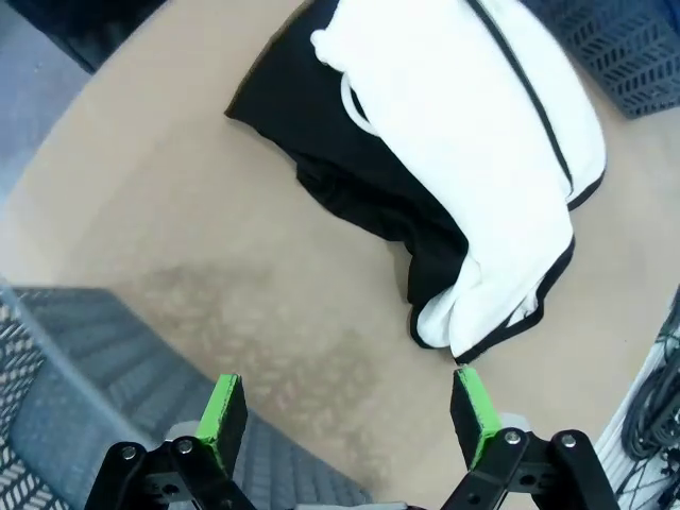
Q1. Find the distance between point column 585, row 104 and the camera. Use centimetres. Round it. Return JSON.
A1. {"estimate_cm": 25}

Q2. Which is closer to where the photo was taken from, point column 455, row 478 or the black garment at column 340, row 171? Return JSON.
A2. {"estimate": "black garment at column 340, row 171"}

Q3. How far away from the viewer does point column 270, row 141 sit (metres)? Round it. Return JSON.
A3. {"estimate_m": 0.27}

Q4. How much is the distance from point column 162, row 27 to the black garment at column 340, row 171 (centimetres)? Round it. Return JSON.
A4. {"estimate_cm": 20}

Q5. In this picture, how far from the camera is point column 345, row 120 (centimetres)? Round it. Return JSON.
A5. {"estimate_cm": 23}

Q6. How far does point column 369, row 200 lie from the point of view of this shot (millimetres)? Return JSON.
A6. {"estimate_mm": 261}

